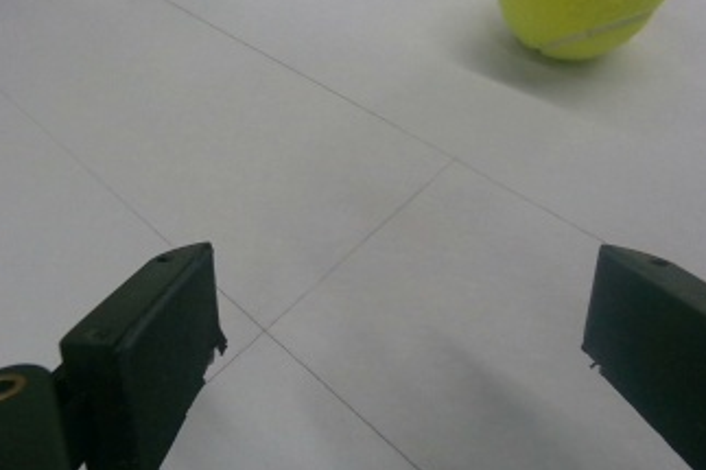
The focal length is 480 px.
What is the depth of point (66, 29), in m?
0.229
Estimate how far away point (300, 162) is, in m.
0.174
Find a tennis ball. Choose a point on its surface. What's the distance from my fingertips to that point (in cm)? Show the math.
Where the fingertips would meet: at (395, 274), depth ~ 11.2 cm
Tennis ball: at (571, 22), depth ~ 18.0 cm
Forward = object depth - fingertip depth = 18.0 - 11.2 = 6.8 cm
Right of the fingertips ~ 7.3 cm
Down from the fingertips ~ -9.2 cm
Total distance = sqrt(forward**2 + right**2 + down**2) = sqrt(6.8**2 + 7.3**2 + (-9.2)**2) = 13.6 cm
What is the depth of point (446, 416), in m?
0.119
